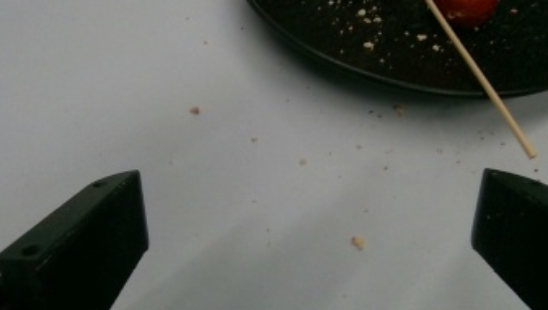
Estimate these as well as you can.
Is pixel [439, 41] in front of pixel [328, 217], as seen from the camera?
[A] No
[B] Yes
A

how far is it pixel [439, 41] to pixel [328, 217]
[A] 58.2 cm
[B] 11.6 cm
[C] 19.8 cm
[D] 34.0 cm
B

Range to pixel [230, 237]?
[A] 13.4 cm
[B] 22.5 cm
A

Estimate the camera's range to pixel [470, 74].
[A] 66.8 cm
[B] 16.3 cm
[C] 33.0 cm
B

In this photo, does pixel [529, 90] lie less than 10 cm from the point the shot was taken from?
[A] No
[B] Yes
A

Can you tell how far pixel [470, 150] is from the camera?
[A] 30.1 cm
[B] 16.1 cm
B

